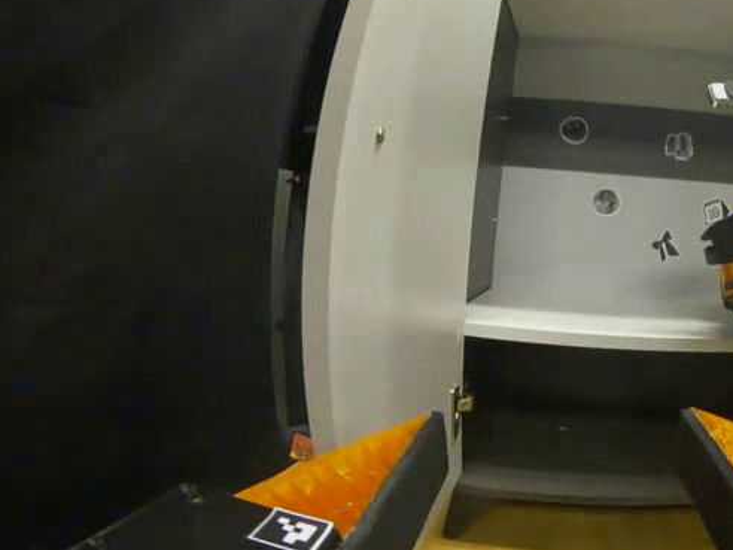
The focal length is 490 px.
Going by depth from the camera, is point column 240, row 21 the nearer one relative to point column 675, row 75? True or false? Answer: false
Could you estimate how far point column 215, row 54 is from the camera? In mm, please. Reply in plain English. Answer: It's 873 mm away.
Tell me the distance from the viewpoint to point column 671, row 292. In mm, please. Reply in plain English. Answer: Depth: 649 mm.
